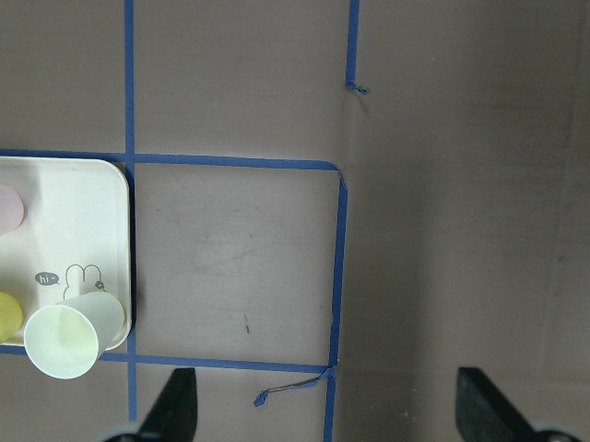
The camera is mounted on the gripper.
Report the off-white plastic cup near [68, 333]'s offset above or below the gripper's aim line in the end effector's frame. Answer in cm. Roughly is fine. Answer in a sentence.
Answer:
The up/down offset of the off-white plastic cup near [68, 333] from the tool axis, in the gripper's frame, is 10 cm down.
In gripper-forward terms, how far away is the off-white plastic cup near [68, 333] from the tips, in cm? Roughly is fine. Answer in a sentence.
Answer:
For the fingertips to be even with the off-white plastic cup near [68, 333], the arm must advance 31 cm.
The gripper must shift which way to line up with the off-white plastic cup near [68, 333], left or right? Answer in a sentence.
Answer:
Aligning the TCP with the off-white plastic cup near [68, 333] requires a shift to the left.
